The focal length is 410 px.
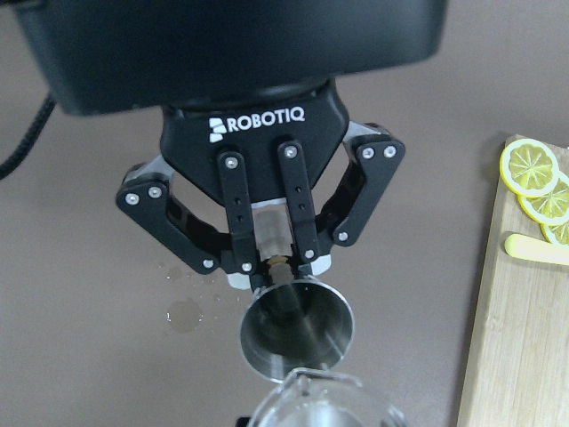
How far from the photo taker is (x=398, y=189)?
0.399 metres

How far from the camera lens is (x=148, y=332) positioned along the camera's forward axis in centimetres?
35.6

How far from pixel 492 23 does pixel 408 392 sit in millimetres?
385

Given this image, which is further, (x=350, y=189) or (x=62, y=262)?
(x=62, y=262)

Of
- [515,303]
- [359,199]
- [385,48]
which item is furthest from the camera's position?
[515,303]

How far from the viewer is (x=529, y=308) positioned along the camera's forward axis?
0.383 m

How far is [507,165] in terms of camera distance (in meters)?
0.392

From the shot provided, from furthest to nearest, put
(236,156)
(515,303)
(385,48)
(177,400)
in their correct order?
(515,303)
(177,400)
(236,156)
(385,48)

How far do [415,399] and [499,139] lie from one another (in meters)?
0.269

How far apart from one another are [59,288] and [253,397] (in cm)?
19.2

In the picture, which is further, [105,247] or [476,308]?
[476,308]

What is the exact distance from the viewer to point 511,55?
1.417 feet

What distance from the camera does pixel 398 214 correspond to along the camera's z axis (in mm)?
396

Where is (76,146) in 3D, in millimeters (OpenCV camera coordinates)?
(-186, -59, 366)

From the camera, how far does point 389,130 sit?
40.5 centimetres

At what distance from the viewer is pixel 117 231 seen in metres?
0.362

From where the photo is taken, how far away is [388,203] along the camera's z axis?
39.7 cm

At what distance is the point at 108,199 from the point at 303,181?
24.3 centimetres

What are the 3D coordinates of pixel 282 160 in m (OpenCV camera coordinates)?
(-0.001, -0.023, 0.180)

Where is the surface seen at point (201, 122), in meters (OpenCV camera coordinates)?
(-0.035, -0.038, 0.172)

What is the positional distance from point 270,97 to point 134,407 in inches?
11.98

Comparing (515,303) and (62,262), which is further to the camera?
(515,303)

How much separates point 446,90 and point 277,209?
28.3 cm
